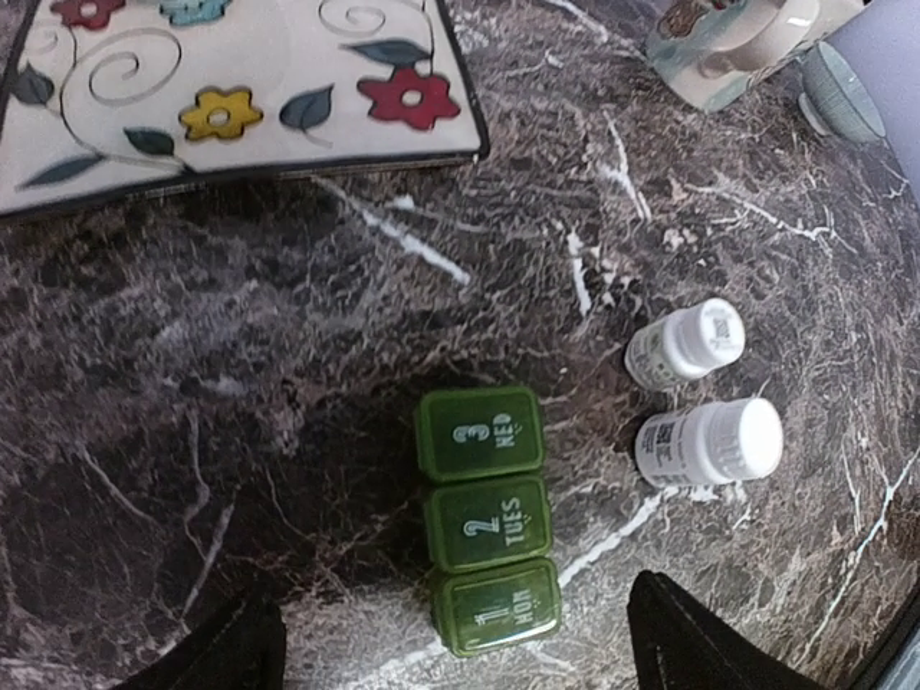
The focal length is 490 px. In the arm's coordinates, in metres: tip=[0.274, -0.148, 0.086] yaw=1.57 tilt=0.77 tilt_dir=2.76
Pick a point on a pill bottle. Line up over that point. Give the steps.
Pill bottle: pixel (716, 442)
Spot straight below the gripper: (388, 560)
Error right in the image ≈ 0.107 m
Error up in the image ≈ 0.035 m
Image right, in the arm's axes = (cos(yaw), sin(yaw)) = (cos(1.57), sin(1.57)) = (0.001, 1.000)
Image up, in the arm's axes = (-sin(yaw), cos(yaw)) = (-1.000, 0.001)
Move = error right × image right + error up × image up = 0.107 × (0.001, 1.000) + 0.035 × (-1.000, 0.001) = (-0.035, 0.107) m
New position = tip + move = (0.274, -0.148) + (-0.035, 0.107) = (0.239, -0.041) m
Distance to move = √((-0.035)² + 0.107²) = 0.113 m
Lined up before moving (within 0.02 m)? 0.113 ≥ 0.02, so no
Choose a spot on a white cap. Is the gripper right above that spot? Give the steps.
White cap: pixel (745, 427)
Spot straight below the gripper: (388, 560)
Error right in the image ≈ 0.111 m
Error up in the image ≈ 0.039 m
Image right, in the arm's axes = (cos(yaw), sin(yaw)) = (cos(1.57), sin(1.57)) = (0.001, 1.000)
Image up, in the arm's axes = (-sin(yaw), cos(yaw)) = (-1.000, 0.001)
Move = error right × image right + error up × image up = 0.111 × (0.001, 1.000) + 0.039 × (-1.000, 0.001) = (-0.039, 0.111) m
New position = tip + move = (0.274, -0.148) + (-0.039, 0.111) = (0.235, -0.037) m
Distance to move = √((-0.039)² + 0.111²) = 0.118 m
Lined up (within 0.02 m)? 0.118 ≥ 0.02, so no
